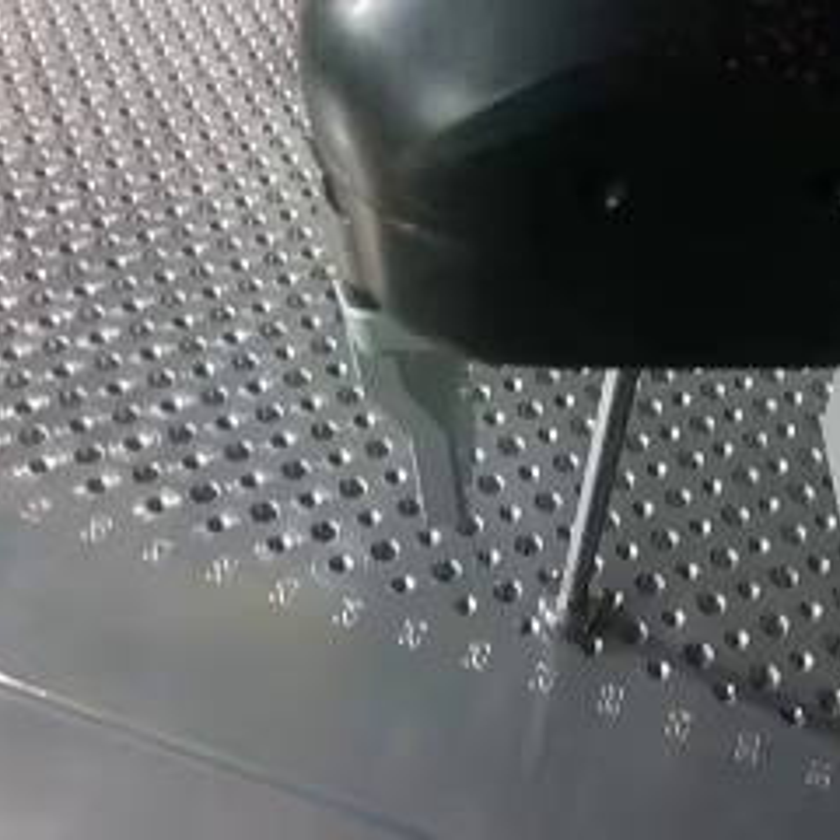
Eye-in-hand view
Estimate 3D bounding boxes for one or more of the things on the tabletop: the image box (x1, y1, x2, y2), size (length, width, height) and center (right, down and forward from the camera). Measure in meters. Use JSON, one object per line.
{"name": "silver metal rod", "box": [556, 368, 640, 620], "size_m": [0.010, 0.006, 0.095], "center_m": [0.046, 0.025, 0.279]}

